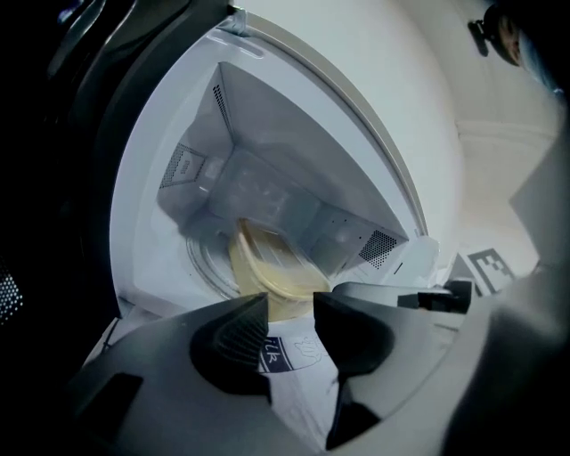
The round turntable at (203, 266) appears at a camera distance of 0.141 m.
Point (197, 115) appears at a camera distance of 0.068 m.
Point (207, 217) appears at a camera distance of 0.266 m.
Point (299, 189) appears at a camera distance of 0.360 m.
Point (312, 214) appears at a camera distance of 0.392 m.
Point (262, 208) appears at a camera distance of 0.352 m.
